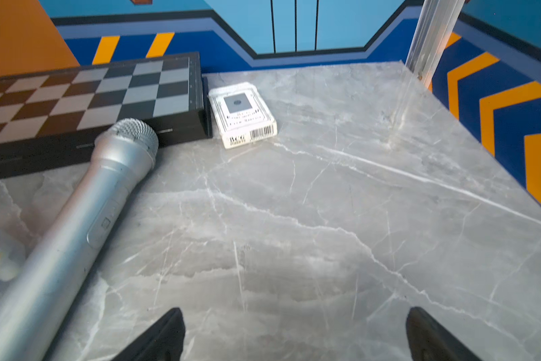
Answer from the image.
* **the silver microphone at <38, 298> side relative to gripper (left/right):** Left
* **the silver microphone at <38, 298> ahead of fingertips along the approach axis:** 3cm
